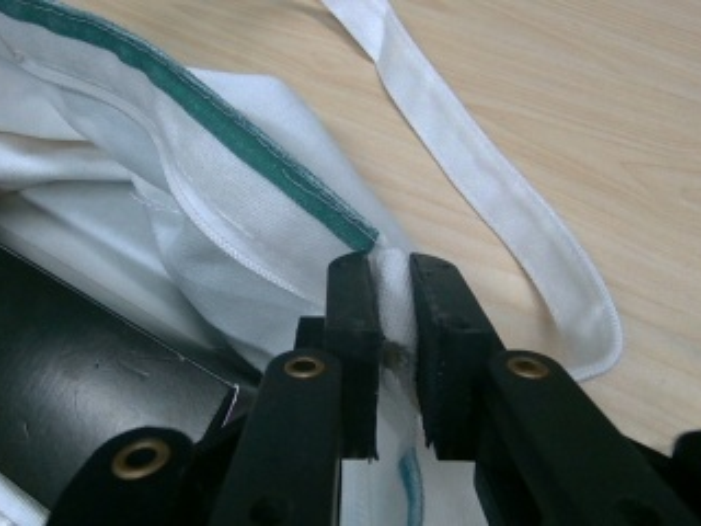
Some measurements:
Does the point at (209,329) or the point at (342,66) sit farther from the camera? Answer in JSON.

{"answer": "point at (342,66)"}

Does the point at (509,132) or the point at (301,207) sit farther from the camera? Answer in JSON.

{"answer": "point at (509,132)"}

Does the point at (636,279) or the point at (309,101) sit farther from the camera? Answer in JSON.

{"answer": "point at (309,101)"}

Not the pixel distance, the real one: how far is the point at (301,207) from the point at (309,101), in inches? Answer in JSON.

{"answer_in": 5.3}

Is the point at (296,364) out past 4 inches from the camera? Answer in JSON.

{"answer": false}

